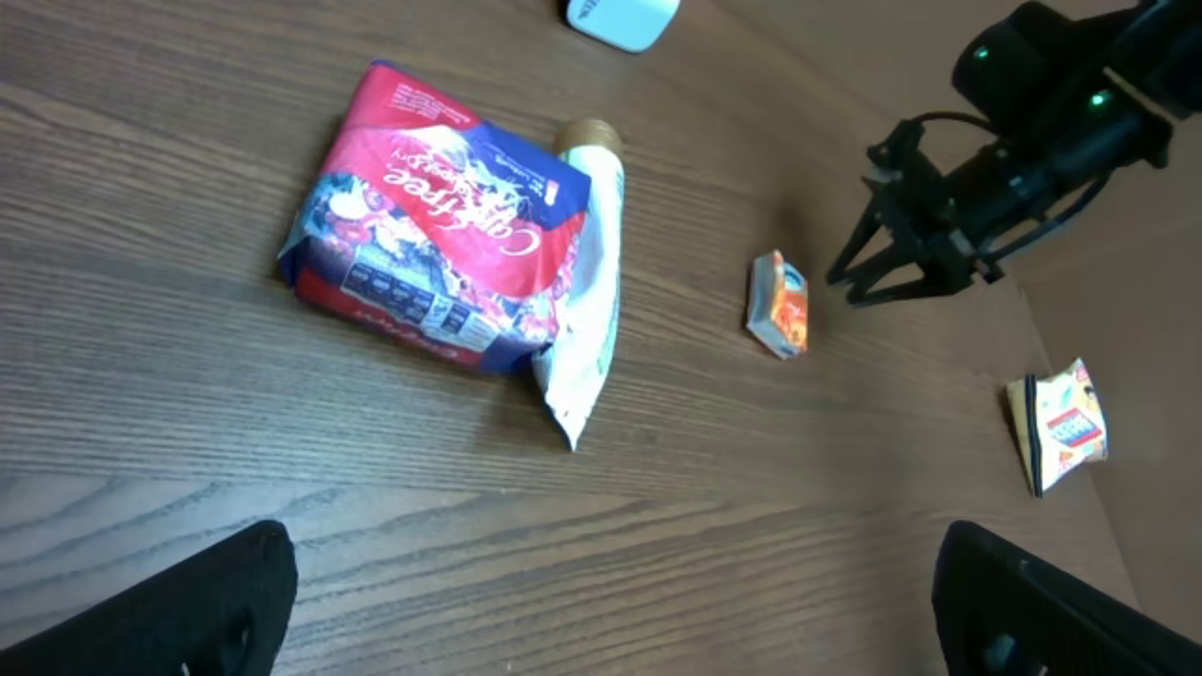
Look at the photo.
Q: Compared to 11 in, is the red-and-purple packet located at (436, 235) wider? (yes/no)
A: no
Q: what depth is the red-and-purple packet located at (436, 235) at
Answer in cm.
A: 29.0 cm
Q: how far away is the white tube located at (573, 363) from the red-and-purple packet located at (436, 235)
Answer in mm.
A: 96 mm
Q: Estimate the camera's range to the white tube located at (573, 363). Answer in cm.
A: 32.7 cm
